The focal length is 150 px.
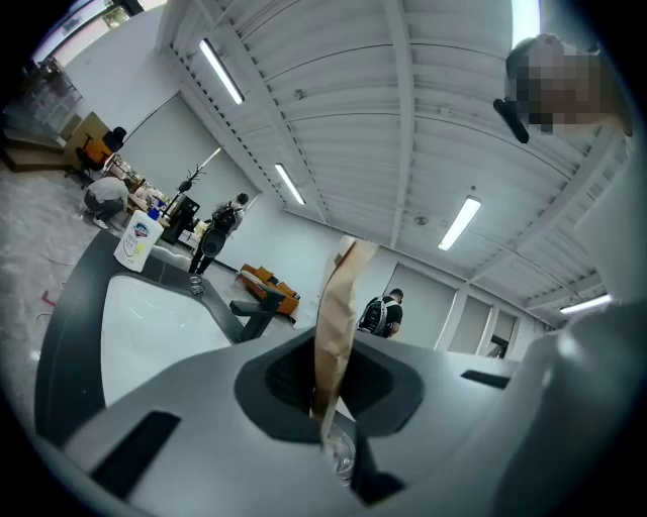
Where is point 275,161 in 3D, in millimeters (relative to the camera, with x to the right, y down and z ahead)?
(-1121, -2237, 3146)

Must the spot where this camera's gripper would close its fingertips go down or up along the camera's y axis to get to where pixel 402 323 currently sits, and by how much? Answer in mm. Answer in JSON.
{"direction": "down", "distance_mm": 1438}

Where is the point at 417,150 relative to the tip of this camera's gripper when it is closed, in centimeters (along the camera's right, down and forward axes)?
(110.7, -131.2, 132.3)

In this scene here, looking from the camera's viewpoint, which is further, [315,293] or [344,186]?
[315,293]

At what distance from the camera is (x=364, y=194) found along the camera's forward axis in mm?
2681

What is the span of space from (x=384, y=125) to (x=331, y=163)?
1187 mm

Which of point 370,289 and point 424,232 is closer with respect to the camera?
point 424,232

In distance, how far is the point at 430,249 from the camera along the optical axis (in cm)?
291.0

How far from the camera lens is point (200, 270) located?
8.181 ft

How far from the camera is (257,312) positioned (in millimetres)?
352

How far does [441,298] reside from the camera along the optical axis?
9.595ft

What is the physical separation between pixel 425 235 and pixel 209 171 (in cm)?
515.4

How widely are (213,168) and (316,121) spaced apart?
2.99 m

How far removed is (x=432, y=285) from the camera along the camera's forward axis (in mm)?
3101

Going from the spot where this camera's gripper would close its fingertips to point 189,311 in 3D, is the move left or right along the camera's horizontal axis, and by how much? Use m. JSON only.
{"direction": "left", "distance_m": 0.404}

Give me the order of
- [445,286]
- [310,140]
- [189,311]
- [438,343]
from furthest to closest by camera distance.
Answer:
[445,286] → [438,343] → [310,140] → [189,311]

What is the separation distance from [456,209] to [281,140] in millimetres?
2976

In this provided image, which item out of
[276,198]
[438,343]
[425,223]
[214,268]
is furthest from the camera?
[276,198]

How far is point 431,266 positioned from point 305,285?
312.2 cm

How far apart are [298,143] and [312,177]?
31.11 inches

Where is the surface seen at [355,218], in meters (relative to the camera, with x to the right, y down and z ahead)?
(0.780, -0.922, 3.614)

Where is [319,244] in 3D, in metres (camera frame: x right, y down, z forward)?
(-0.096, -0.319, 4.232)

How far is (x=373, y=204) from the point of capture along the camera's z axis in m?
2.79

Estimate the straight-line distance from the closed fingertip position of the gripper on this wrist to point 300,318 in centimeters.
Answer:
322.8

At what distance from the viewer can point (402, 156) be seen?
56.06 inches

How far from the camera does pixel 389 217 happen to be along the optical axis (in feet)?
9.31

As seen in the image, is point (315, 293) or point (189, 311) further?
point (315, 293)
